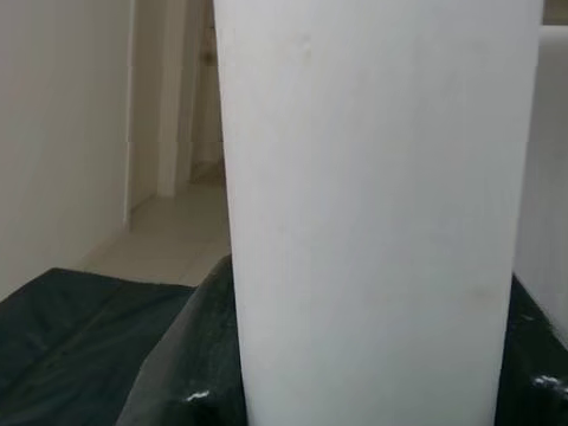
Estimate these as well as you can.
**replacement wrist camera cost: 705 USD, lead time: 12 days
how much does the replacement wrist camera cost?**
The replacement wrist camera costs 705 USD.

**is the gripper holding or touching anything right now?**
I can't tell for sure, but a large white object sits right in front of the dark, shiny parts at the bottom of the frame.

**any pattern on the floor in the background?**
Yes, it has thin lines like the joints between tiles.

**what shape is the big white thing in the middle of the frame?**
Tall, straight-sided, slightly tapering downward

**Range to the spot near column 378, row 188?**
Around 5.3cm

